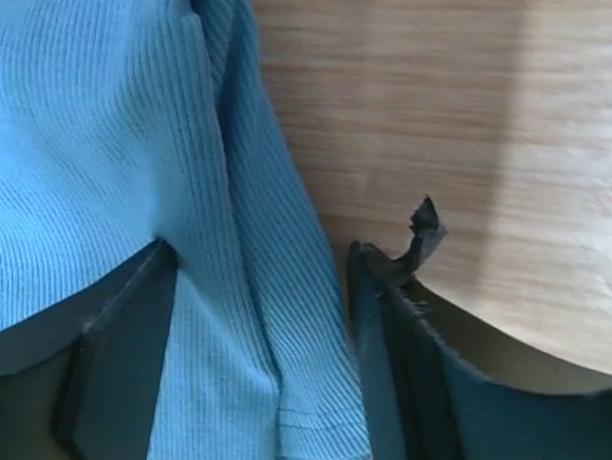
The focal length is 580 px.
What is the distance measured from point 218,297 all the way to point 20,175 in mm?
58

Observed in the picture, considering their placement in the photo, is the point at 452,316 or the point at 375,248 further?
the point at 375,248

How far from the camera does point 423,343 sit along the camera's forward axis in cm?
8.4

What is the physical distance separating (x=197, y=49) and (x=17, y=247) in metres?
0.083

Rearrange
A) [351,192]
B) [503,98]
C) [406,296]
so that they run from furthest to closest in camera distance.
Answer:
[351,192]
[503,98]
[406,296]

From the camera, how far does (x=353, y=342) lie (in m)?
0.148

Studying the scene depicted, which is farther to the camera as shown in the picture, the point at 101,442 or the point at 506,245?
the point at 506,245

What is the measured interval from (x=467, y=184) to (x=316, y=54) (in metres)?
0.047

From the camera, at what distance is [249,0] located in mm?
132

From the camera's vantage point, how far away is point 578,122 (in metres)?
0.124

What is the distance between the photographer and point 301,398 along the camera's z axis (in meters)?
0.155

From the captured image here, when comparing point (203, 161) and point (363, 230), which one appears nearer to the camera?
point (203, 161)

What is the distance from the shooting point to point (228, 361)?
15.4 cm

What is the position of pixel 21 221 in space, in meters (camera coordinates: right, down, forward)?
(-0.076, -0.002, 0.151)

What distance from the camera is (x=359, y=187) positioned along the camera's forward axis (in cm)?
14.5

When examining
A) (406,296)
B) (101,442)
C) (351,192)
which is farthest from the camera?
(351,192)

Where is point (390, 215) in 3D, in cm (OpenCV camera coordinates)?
(2.1, -0.4, 14.6)

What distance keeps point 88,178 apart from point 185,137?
0.032m

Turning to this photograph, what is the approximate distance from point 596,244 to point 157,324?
0.323ft

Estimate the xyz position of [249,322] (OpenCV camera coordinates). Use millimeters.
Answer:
(-14, 23, 144)

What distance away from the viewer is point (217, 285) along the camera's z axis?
139 mm

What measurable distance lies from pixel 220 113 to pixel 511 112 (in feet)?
0.211

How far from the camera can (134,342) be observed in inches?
4.00
